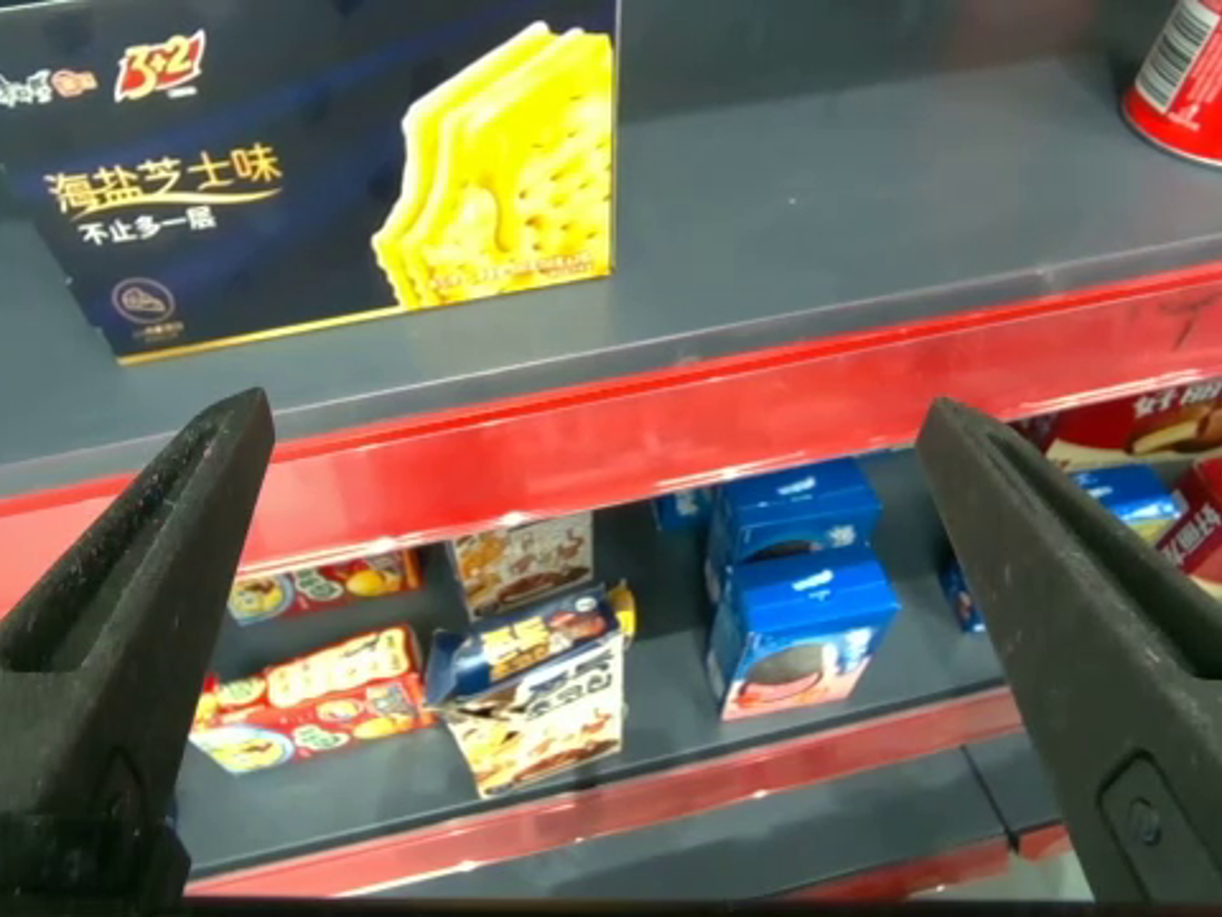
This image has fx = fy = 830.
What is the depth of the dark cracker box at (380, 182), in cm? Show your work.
True size ≈ 15.8 cm
Edges: (8, 182), (614, 182)
Apparent size = 614 - 8 = 606 px
Depth = focal length × true size / apparent size = 830 × 15.8 / 606 = 21.6 cm
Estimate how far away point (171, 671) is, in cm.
9.1
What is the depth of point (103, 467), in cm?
23.3
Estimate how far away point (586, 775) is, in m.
0.57
